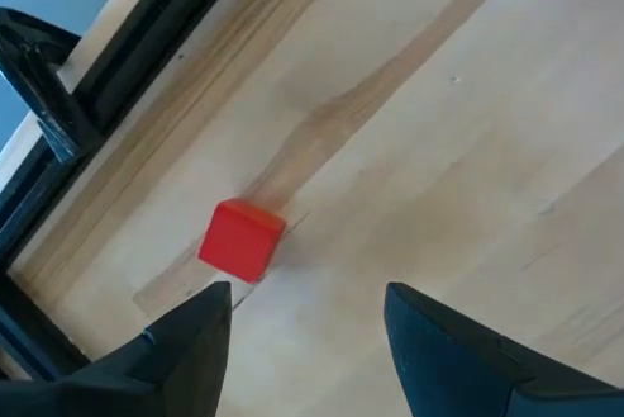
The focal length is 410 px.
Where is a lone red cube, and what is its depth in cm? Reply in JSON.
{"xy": [241, 238], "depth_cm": 18.8}
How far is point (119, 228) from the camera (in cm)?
23.2
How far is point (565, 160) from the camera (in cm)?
18.3
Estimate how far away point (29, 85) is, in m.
0.187
